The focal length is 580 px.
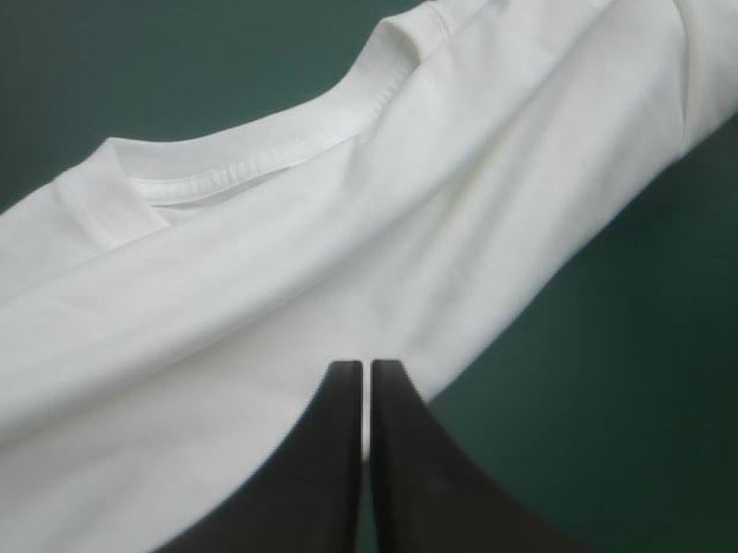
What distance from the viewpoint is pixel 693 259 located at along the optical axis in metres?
0.29

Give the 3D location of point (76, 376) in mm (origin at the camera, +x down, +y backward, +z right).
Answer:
(37, -220, -109)

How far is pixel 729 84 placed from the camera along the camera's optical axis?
28.9 cm

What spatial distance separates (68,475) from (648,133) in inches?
11.23

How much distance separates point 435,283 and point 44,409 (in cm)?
15.9

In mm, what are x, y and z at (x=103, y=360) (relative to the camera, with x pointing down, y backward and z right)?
(31, -223, -100)

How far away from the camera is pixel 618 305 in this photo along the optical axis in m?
0.28

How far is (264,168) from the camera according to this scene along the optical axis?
0.815 feet

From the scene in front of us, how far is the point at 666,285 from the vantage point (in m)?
0.28

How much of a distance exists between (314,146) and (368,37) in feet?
0.21

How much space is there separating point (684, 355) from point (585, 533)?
95 millimetres

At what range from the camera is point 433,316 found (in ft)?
0.84

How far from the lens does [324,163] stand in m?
0.25

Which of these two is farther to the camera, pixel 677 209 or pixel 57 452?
pixel 677 209

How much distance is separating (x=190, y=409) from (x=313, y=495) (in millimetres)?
171

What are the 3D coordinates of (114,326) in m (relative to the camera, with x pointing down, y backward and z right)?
(0.019, -0.224, -0.097)

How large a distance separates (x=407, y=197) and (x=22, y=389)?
0.16m

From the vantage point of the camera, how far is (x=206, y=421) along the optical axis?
229mm

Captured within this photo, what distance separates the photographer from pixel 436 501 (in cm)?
7.1
